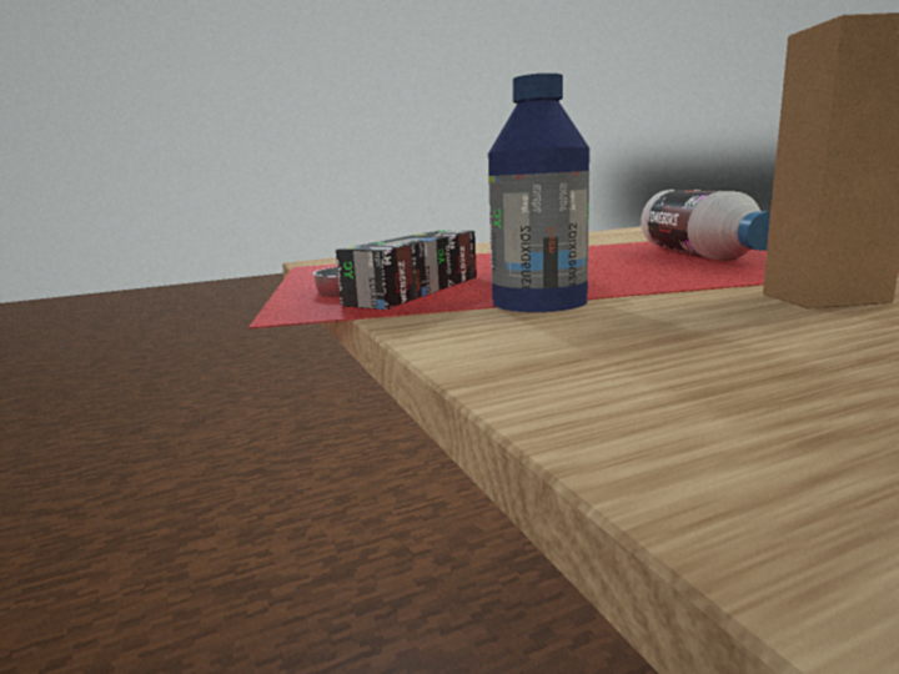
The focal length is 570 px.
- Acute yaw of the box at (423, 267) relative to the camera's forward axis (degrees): 32
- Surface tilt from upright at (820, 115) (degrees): 0
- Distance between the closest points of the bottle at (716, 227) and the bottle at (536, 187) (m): 0.158
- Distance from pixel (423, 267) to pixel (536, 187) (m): 0.112
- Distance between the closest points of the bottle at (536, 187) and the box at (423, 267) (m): 0.054
